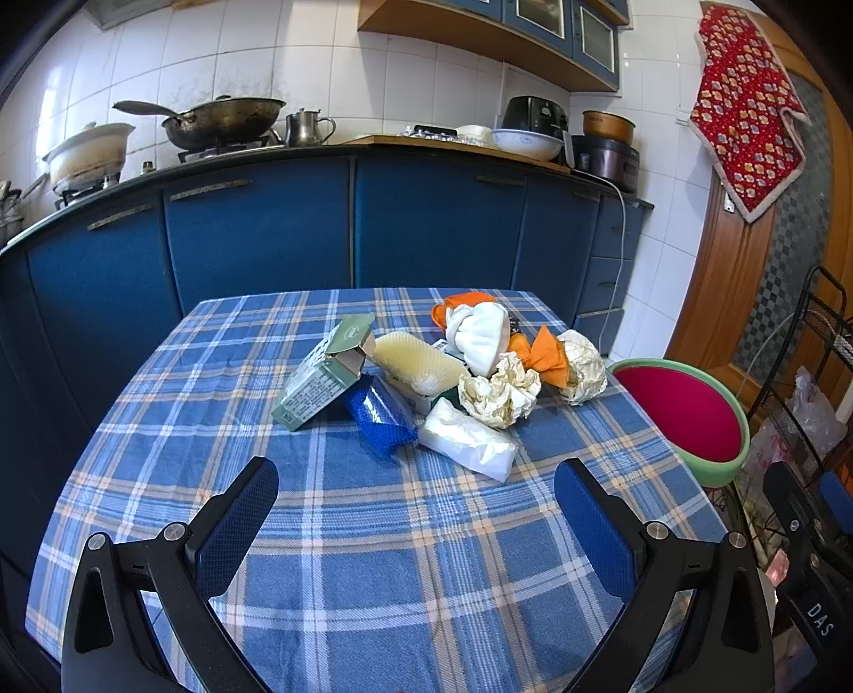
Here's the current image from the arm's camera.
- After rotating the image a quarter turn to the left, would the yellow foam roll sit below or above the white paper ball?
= below
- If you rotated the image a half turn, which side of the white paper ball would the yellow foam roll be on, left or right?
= right
